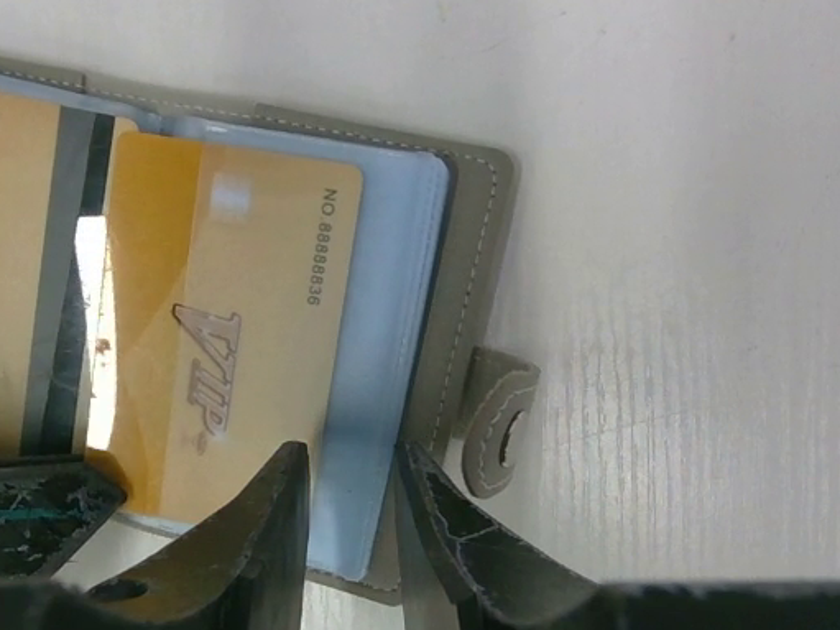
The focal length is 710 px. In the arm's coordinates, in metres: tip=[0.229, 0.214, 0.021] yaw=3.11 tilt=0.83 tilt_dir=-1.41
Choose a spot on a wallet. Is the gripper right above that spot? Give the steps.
Wallet: pixel (424, 389)
Going straight down, the gripper lands at: (357, 447)
Gap right in the image ~ 0.015 m
Gap up in the image ~ 0.012 m
Image right, in the arm's axes = (cos(yaw), sin(yaw)) = (cos(3.11), sin(3.11)) = (-1.000, 0.032)
Image up, in the arm's axes = (-sin(yaw), cos(yaw)) = (-0.032, -1.000)
Move = gap right * image right + gap up * image up = 0.015 * (-1.000, 0.032) + 0.012 * (-0.032, -1.000) = (-0.015, -0.012) m
Target = tip + move = (0.229, 0.214) + (-0.015, -0.012) = (0.214, 0.202) m
Distance to move = sqrt((-0.015)**2 + (-0.012)**2) = 0.019 m
Lined up (within 0.02 m)? 0.019 < 0.02, so yes
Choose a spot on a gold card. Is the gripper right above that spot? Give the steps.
Gold card: pixel (230, 216)
Going straight down, the gripper lands at: (357, 447)
Gap right in the image ~ -0.026 m
Gap up in the image ~ 0.050 m
Image right, in the arm's axes = (cos(yaw), sin(yaw)) = (cos(3.11), sin(3.11)) = (-1.000, 0.032)
Image up, in the arm's axes = (-sin(yaw), cos(yaw)) = (-0.032, -1.000)
Move = gap right * image right + gap up * image up = -0.026 * (-1.000, 0.032) + 0.050 * (-0.032, -1.000) = (0.024, -0.051) m
Target = tip + move = (0.229, 0.214) + (0.024, -0.051) = (0.253, 0.163) m
Distance to move = sqrt(0.024**2 + (-0.051)**2) = 0.056 m
Lined up (within 0.02 m)? 0.056 >= 0.02, so no
